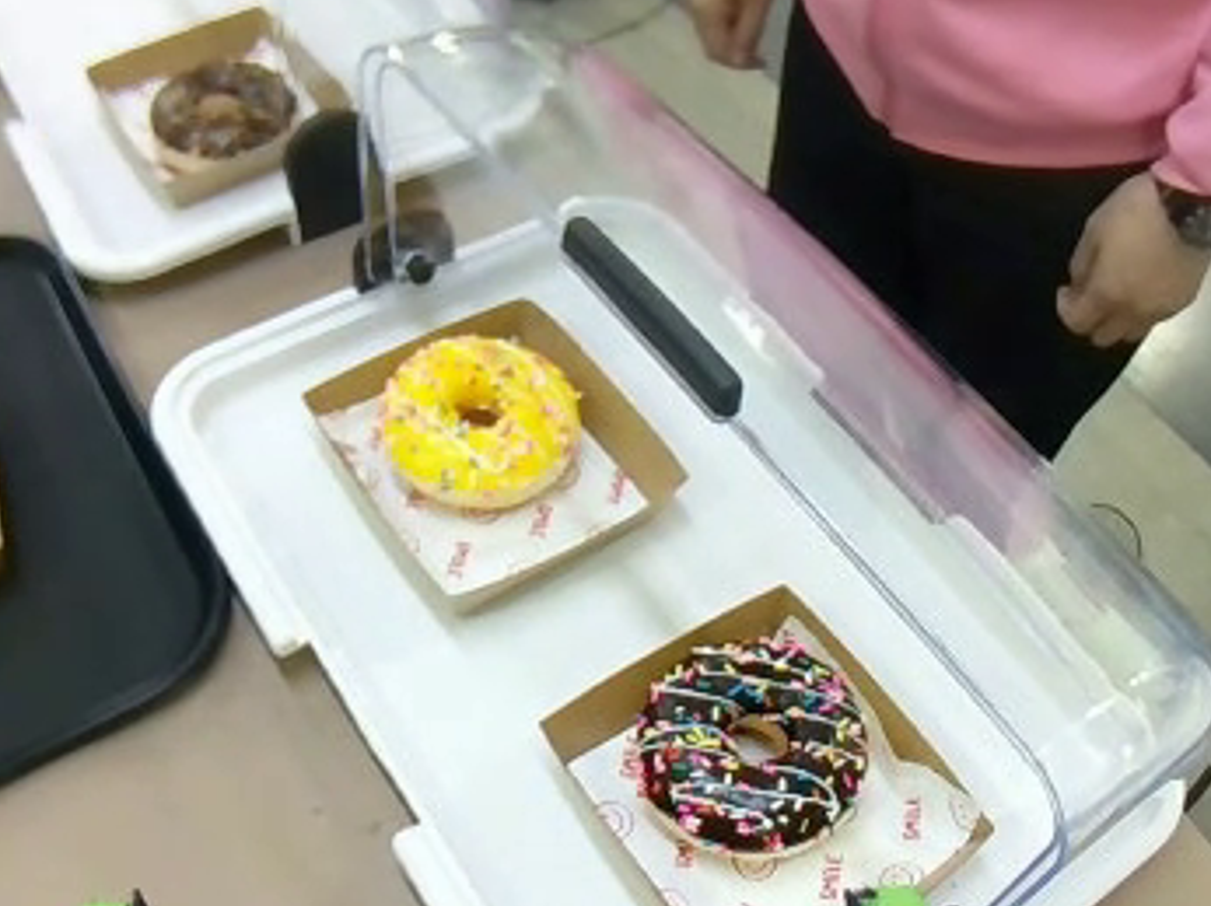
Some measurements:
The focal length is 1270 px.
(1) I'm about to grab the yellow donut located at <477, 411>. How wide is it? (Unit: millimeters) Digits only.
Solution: 92
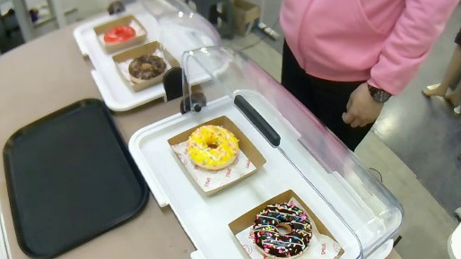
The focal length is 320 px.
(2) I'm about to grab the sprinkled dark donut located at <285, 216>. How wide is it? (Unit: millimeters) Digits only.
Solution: 91
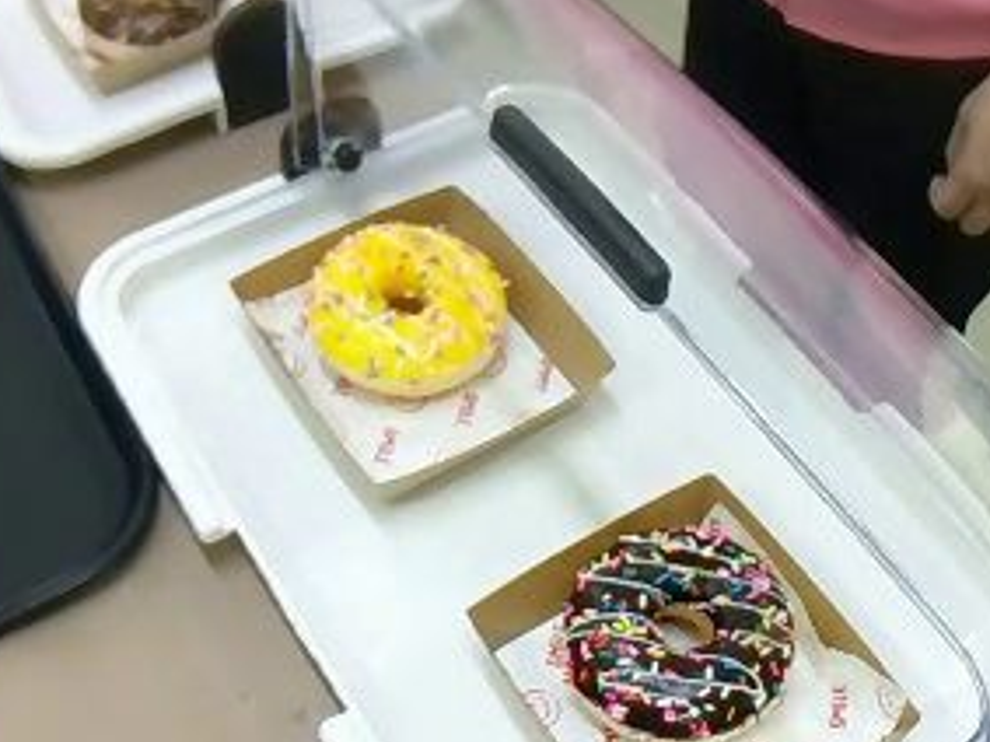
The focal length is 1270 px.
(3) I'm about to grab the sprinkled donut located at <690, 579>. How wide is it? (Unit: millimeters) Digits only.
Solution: 93
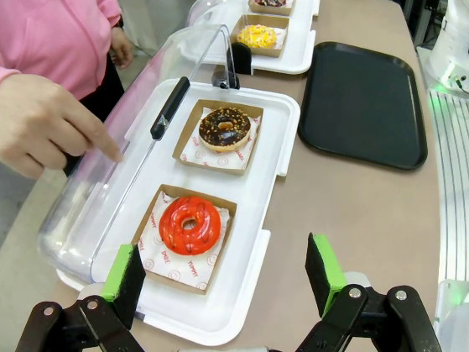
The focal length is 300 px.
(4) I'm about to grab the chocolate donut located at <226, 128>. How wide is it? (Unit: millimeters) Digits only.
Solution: 92
